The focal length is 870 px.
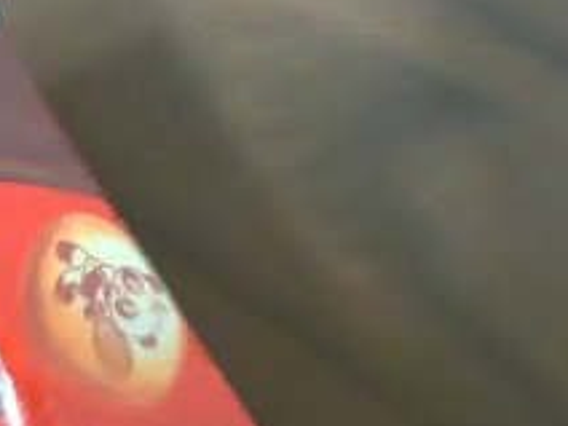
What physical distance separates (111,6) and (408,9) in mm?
54

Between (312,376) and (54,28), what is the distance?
74mm

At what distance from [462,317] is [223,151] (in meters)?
0.05

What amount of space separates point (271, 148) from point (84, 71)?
0.115ft

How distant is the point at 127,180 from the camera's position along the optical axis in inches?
5.77

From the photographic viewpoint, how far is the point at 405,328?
15.6 cm

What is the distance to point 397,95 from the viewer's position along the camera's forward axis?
0.541ft

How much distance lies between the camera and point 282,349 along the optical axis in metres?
0.15

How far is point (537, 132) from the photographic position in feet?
0.56

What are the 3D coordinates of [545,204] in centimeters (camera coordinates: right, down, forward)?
(4.4, -0.1, 16.9)

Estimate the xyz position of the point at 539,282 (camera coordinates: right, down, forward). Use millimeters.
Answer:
(42, 12, 165)

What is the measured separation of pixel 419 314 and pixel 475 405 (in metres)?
0.02

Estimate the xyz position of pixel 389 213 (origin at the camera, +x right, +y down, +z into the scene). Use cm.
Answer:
(1.7, 0.0, 16.0)

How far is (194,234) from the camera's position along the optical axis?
0.15 m

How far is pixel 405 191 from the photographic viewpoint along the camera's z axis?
161 mm

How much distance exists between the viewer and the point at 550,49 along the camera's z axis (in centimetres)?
17.6

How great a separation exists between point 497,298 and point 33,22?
0.304 feet

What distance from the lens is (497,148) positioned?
6.63 inches
